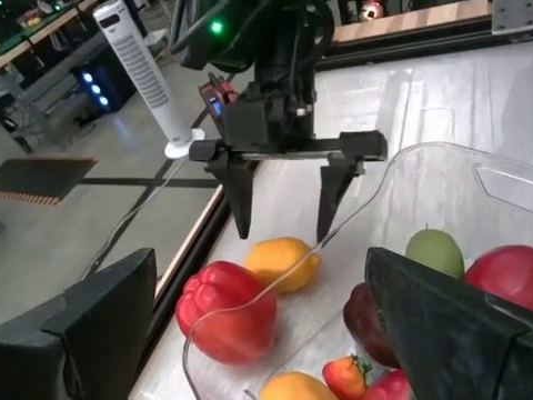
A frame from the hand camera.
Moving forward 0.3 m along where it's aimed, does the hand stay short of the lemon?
no
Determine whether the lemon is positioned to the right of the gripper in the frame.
yes
